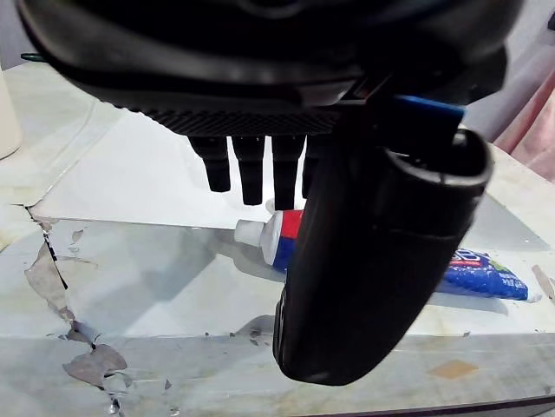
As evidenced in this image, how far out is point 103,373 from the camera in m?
0.15

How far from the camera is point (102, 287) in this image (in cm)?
14.8

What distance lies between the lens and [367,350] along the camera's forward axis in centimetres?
6.2

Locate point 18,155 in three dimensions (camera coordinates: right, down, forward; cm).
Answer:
(-23.4, -5.7, 23.0)

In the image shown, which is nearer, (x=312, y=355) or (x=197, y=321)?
(x=312, y=355)

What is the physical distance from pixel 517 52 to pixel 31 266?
821 millimetres

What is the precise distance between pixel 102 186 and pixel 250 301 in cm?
16.3

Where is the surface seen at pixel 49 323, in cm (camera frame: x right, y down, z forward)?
(-11.6, 4.9, 13.0)

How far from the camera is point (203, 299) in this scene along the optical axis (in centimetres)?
15.2

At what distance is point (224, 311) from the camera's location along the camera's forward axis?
0.487ft

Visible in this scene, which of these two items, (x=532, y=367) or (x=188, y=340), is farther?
(x=532, y=367)

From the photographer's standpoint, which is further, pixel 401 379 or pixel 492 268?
pixel 401 379

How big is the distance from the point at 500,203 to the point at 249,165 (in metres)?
0.34

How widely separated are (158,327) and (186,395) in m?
0.08

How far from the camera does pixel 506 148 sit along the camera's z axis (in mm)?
635

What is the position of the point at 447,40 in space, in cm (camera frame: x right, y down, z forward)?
(2.4, -2.8, 4.1)

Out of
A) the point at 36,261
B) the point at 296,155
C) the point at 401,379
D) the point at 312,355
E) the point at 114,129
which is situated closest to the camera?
the point at 312,355

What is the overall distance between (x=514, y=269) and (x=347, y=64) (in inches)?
10.29

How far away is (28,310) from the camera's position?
0.435 feet

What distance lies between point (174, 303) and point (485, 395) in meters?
0.31

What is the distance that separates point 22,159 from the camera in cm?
22.6

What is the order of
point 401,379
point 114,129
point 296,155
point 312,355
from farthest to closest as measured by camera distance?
1. point 114,129
2. point 401,379
3. point 296,155
4. point 312,355

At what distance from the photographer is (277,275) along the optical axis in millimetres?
173
